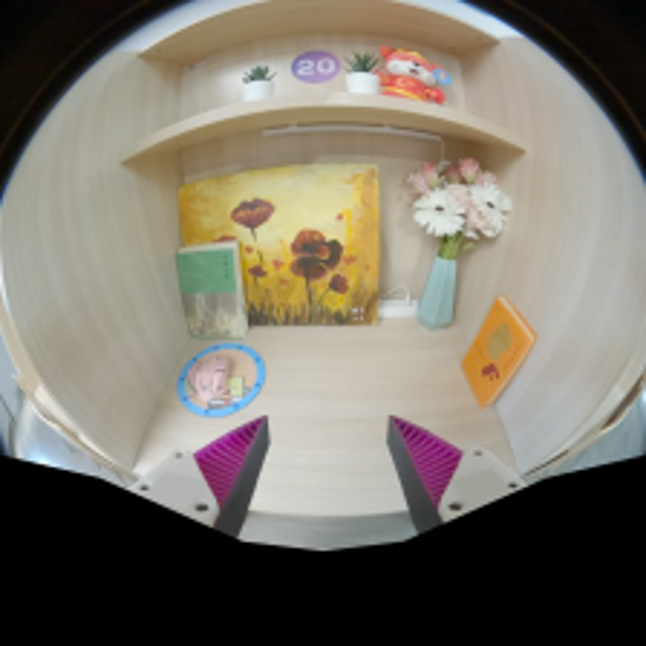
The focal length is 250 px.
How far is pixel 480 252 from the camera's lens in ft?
1.593

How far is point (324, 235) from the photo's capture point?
0.546 m

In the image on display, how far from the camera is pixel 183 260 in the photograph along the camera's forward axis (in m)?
0.545

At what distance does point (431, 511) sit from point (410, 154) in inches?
25.48

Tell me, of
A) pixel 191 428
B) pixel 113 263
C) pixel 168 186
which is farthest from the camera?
pixel 168 186

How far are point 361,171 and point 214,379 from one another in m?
0.543

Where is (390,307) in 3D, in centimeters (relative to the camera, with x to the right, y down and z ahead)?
(18.2, -4.1, 66.7)

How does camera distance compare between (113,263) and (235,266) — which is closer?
(113,263)

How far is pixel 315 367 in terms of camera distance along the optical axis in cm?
54.7

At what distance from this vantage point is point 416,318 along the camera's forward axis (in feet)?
2.193

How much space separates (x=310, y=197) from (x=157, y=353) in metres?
0.493

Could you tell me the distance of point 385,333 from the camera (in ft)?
2.056

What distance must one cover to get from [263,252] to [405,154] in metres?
0.419

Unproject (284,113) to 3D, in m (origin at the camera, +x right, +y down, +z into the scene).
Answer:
(-0.062, -0.329, 0.291)

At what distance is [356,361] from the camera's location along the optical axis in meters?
0.555

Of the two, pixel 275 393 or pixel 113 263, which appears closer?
pixel 113 263

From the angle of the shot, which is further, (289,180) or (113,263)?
(289,180)

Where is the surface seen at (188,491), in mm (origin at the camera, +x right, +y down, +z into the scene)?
(-50, 63, 67)

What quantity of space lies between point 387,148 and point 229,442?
24.58 inches

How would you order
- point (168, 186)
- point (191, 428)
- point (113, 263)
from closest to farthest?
1. point (113, 263)
2. point (191, 428)
3. point (168, 186)

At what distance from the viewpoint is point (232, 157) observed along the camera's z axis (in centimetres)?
49.1

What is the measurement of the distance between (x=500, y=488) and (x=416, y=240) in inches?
25.64

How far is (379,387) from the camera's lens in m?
0.495
